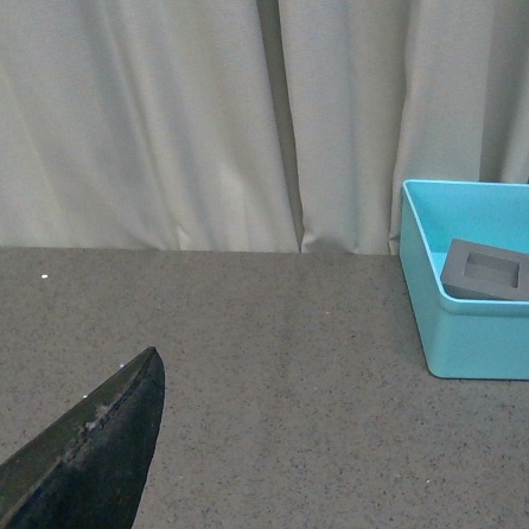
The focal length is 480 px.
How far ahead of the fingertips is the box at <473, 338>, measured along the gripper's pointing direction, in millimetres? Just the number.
251
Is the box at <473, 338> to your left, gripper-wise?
no
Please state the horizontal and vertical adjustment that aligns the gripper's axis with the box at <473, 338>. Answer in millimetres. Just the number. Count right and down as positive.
[133, 192]
